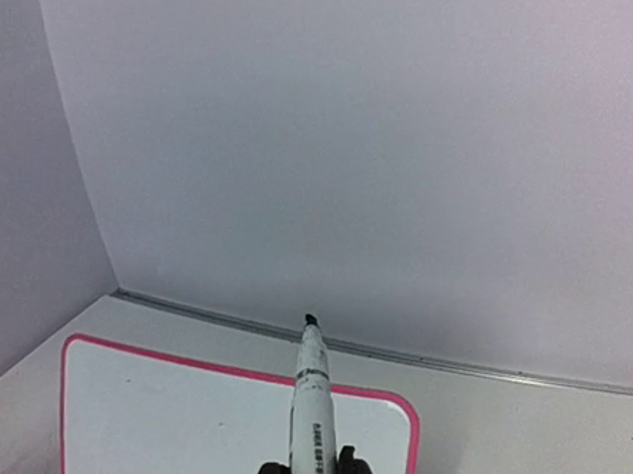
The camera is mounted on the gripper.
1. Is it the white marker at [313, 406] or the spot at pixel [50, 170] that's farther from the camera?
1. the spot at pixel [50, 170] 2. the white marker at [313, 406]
1. the spot at pixel [50, 170]
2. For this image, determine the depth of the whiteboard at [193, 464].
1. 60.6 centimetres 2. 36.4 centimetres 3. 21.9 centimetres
2. 36.4 centimetres
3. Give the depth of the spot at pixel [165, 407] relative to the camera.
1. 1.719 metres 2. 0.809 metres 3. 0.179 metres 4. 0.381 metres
4. 0.381 metres
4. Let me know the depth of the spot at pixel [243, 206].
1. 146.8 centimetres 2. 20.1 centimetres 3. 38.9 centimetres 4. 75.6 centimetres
4. 75.6 centimetres
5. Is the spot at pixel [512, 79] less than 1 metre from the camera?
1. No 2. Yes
2. Yes
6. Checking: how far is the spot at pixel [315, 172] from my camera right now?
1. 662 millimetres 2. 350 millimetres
1. 662 millimetres
